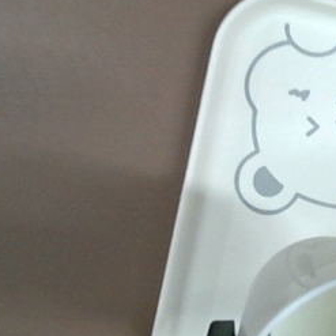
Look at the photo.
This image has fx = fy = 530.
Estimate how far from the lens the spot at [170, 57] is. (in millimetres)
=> 251 millimetres.
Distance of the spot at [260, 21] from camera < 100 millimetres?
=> No.
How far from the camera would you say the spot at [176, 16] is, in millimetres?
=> 249 millimetres.
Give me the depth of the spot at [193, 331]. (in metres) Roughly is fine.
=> 0.26 metres.
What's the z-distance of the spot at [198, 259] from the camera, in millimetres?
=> 254 millimetres.
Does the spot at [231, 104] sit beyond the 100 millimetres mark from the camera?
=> Yes.
